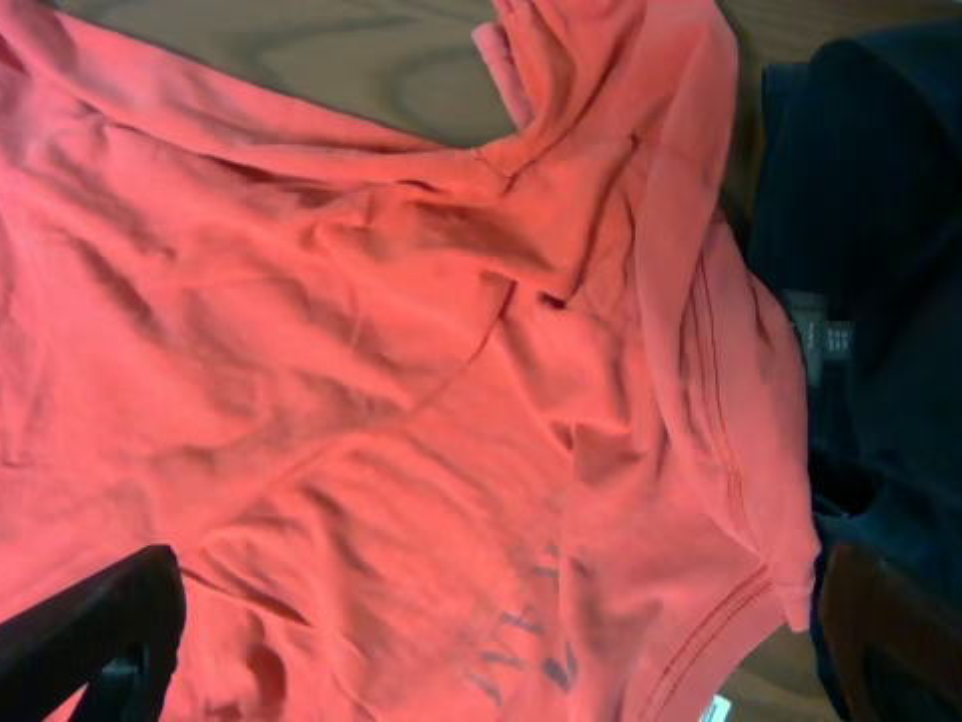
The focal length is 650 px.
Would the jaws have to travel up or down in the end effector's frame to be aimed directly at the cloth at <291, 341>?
Down.
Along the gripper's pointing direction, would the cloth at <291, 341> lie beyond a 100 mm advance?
Yes.
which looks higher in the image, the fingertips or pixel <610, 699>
The fingertips.
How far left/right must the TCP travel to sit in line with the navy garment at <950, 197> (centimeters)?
Right by 16.4 cm.
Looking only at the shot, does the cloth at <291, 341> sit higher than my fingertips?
Yes.
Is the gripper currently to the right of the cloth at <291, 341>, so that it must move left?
Yes.
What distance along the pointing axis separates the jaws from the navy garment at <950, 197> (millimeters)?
167 mm.
